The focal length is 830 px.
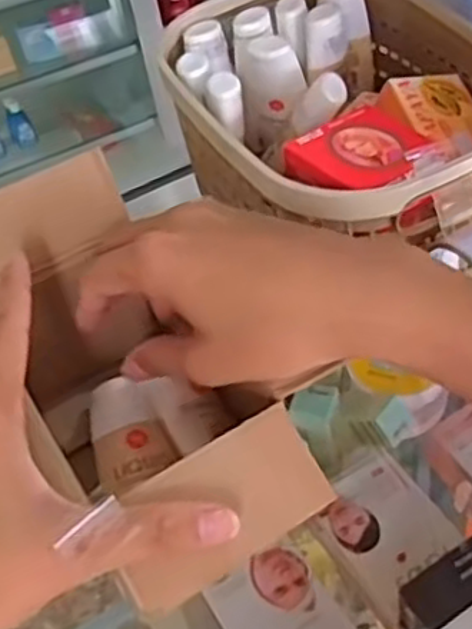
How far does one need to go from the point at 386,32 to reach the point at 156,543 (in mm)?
363

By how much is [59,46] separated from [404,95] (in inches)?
59.96

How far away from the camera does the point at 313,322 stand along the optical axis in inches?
11.74

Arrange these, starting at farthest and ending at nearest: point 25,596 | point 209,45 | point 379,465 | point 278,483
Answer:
point 379,465 > point 209,45 > point 278,483 > point 25,596

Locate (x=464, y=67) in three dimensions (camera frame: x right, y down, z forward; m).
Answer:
(0.131, -0.142, 0.462)

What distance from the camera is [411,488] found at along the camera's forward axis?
57.9cm

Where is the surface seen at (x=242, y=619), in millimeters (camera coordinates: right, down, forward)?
(6, 199, 555)

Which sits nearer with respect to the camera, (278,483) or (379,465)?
(278,483)

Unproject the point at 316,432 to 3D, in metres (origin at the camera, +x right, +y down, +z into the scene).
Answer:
(0.058, 0.083, 0.590)

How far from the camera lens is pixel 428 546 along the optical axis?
21.65 inches

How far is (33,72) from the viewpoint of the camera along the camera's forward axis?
1.853 m

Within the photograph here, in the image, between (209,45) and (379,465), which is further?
(379,465)

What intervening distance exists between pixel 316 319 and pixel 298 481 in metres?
0.062

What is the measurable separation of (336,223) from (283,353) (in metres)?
0.101

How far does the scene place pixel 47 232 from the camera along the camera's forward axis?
38.7 cm

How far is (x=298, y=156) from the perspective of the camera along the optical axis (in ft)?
1.318

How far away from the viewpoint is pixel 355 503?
583 millimetres

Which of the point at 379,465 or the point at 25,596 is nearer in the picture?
the point at 25,596

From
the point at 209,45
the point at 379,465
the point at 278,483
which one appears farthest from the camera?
the point at 379,465

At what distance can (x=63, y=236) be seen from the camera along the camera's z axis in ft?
1.283

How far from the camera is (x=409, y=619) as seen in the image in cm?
48.1

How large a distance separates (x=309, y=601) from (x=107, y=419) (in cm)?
23.9

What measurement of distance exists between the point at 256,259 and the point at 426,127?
7.23 inches
